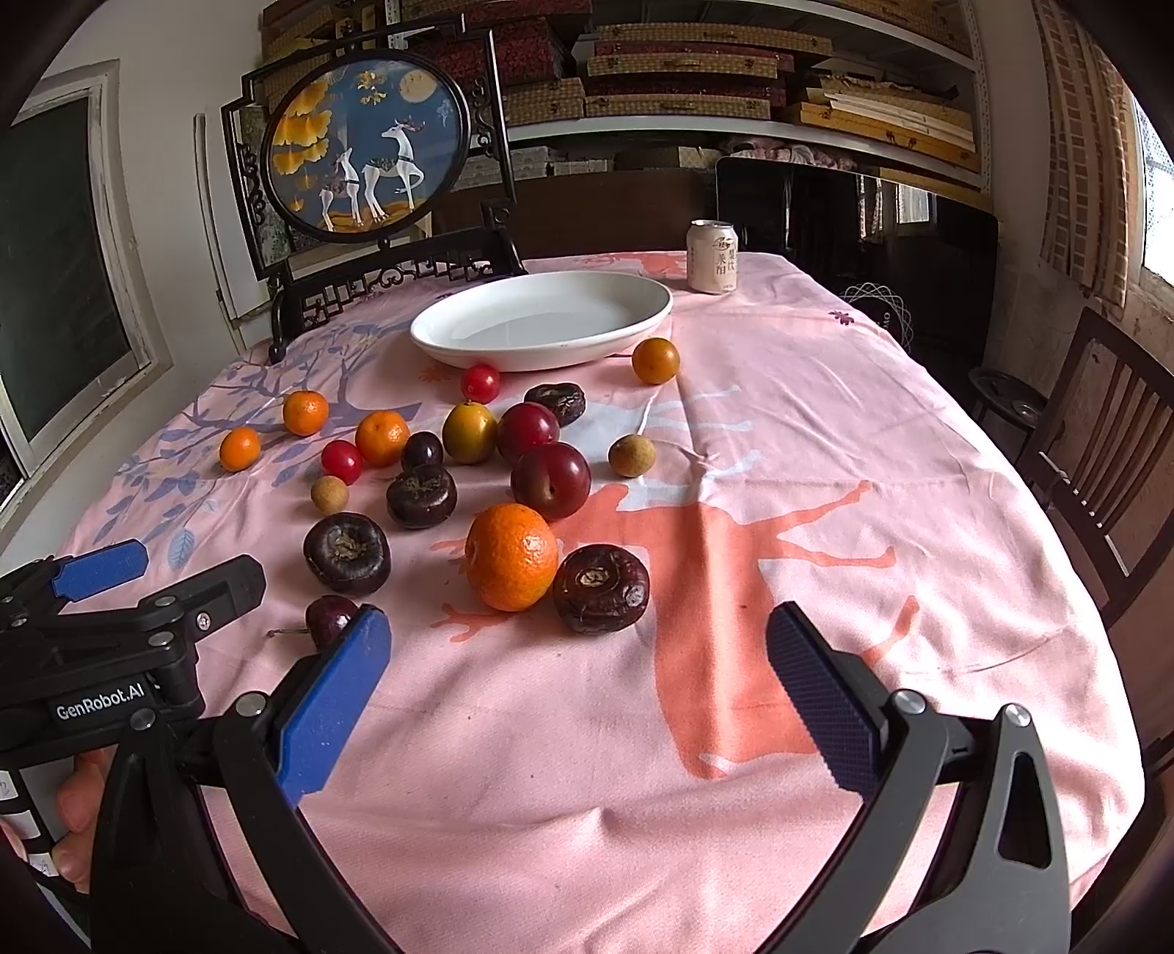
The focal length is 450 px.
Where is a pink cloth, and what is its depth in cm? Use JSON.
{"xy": [527, 787], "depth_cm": 13.1}
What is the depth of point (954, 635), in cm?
14.5
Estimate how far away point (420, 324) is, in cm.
41.7
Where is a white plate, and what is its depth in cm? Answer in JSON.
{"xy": [552, 319], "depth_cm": 45.8}
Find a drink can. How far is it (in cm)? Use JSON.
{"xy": [711, 243], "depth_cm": 47.6}
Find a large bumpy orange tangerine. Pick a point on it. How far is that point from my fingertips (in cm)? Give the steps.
Where the fingertips would meet: at (584, 604), depth ≈ 12.9 cm
Large bumpy orange tangerine: at (511, 548), depth ≈ 17.4 cm
Ahead = object depth − fingertip depth = 17.4 − 12.9 = 4.5 cm
Right of the fingertips ≈ -2.8 cm
Down from the fingertips ≈ -1.0 cm
Straight-line distance = √(ahead² + right² + down²) = √(4.5² + (-2.8)² + (-1.0)²) = 5.4 cm
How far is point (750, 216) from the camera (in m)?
1.002
